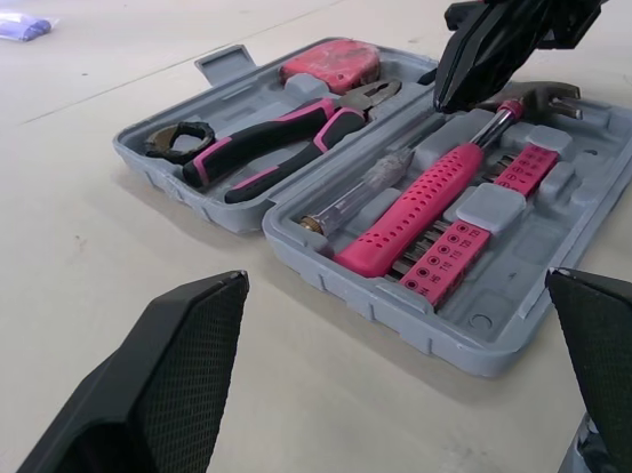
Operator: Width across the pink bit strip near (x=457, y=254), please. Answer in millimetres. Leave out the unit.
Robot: 17
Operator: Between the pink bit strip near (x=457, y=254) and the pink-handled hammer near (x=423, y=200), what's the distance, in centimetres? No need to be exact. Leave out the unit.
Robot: 3
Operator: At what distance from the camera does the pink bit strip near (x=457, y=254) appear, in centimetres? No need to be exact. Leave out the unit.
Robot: 18
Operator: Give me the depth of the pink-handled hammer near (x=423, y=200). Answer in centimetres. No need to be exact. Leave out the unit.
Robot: 20
